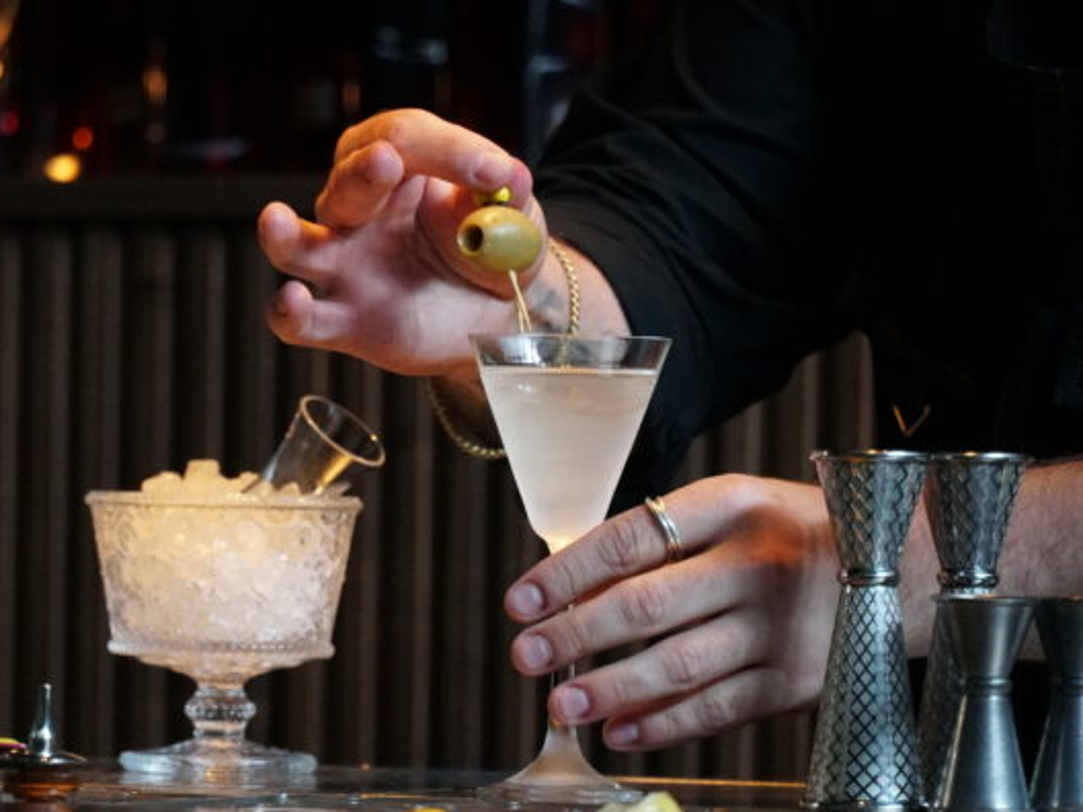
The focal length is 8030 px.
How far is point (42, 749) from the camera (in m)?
2.791
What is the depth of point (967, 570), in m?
2.818
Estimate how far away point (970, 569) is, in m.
2.818
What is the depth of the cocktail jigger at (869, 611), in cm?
279.6
